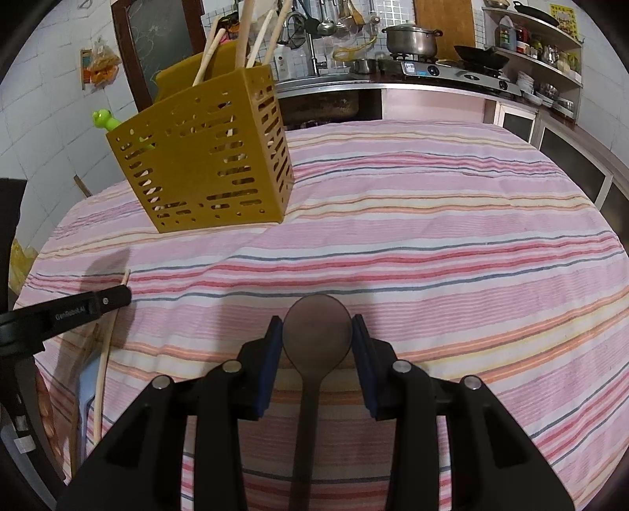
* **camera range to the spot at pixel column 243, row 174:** 6.9 in
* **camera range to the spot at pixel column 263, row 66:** 5.7 in
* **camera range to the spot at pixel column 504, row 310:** 4.5 in
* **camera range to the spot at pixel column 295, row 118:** 35.0 in
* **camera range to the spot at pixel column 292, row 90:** 29.2 in
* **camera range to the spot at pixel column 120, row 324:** 5.9 in
